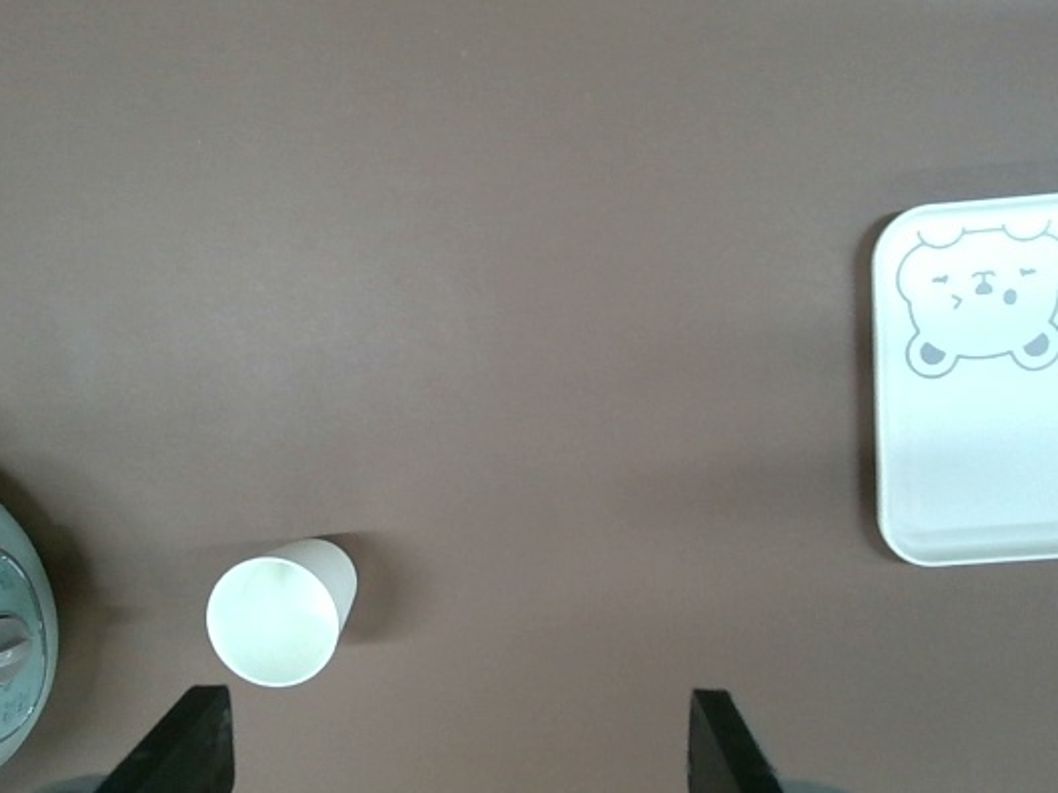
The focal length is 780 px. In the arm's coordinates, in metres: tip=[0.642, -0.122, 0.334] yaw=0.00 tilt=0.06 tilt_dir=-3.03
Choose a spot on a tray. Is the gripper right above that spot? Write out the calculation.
Tray: pixel (984, 489)
Spot straight below the gripper: (526, 483)
Error right in the picture ≈ 0.287 m
Error up in the picture ≈ -0.006 m
Picture right, in the arm's axes = (cos(yaw), sin(yaw)) = (cos(0.00), sin(0.00)) = (1.000, 0.000)
Picture up, in the arm's axes = (-sin(yaw), cos(yaw)) = (0.000, 1.000)
Move = error right · picture right + error up · picture up = 0.287 · (1.000, 0.000) + (-0.006) · (0.000, 1.000) = (0.287, -0.006) m
New position = tip + move = (0.642, -0.122) + (0.287, -0.006) = (0.929, -0.128) m
Distance to move = √(0.287² + (-0.006)²) = 0.287 m
Lined up (within 0.02 m)? 0.287 ≥ 0.02, so no
